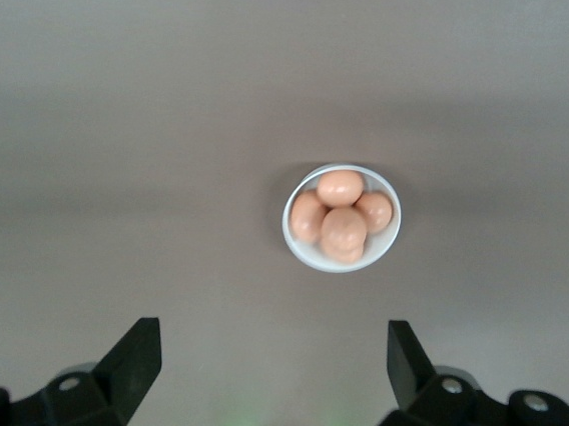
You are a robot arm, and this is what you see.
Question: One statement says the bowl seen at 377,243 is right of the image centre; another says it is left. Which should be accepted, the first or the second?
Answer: the first

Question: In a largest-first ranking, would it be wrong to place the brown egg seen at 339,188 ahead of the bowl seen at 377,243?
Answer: yes

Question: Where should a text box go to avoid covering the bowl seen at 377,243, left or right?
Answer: left

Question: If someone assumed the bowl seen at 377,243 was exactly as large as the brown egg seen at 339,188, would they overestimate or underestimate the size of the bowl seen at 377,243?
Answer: underestimate

